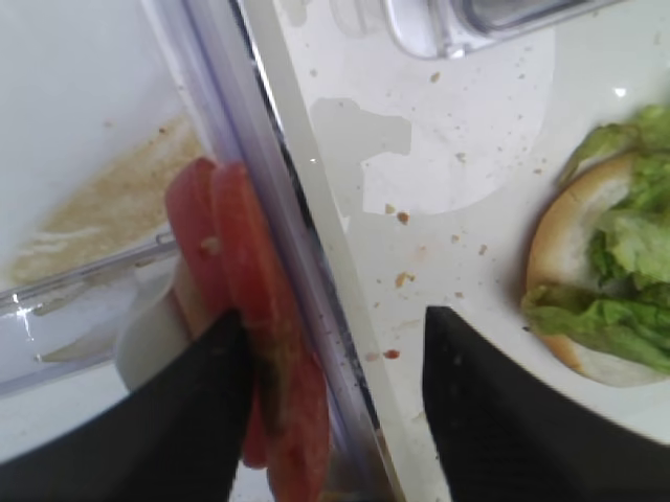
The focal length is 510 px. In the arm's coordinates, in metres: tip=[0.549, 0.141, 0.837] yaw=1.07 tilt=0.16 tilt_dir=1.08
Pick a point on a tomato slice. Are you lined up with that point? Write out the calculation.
Tomato slice: pixel (294, 405)
Going straight down, the gripper lands at: (311, 253)
Error right in the image ≈ -0.011 m
Error up in the image ≈ -0.017 m
Image right, in the arm's axes = (cos(yaw), sin(yaw)) = (cos(1.07), sin(1.07)) = (0.480, 0.877)
Image up, in the arm's axes = (-sin(yaw), cos(yaw)) = (-0.877, 0.480)
Move = error right × image right + error up × image up = -0.011 × (0.480, 0.877) + (-0.017) × (-0.877, 0.480) = (0.010, -0.018) m
Goal = tip + move = (0.549, 0.141) + (0.010, -0.018) = (0.559, 0.123) m
Length of the move = √(0.010² + (-0.018)²) = 0.021 m
Lined up (within 0.02 m)? 0.021 ≥ 0.02, so no
